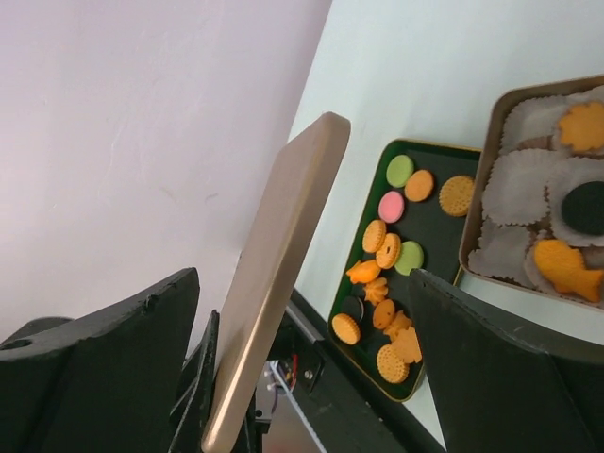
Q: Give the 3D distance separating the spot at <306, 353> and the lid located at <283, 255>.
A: approx 504 mm
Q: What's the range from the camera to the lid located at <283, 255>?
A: 169 mm or so.
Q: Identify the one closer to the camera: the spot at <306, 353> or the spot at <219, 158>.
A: The spot at <306, 353> is closer to the camera.
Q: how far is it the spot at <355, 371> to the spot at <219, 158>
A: Close to 525 mm.
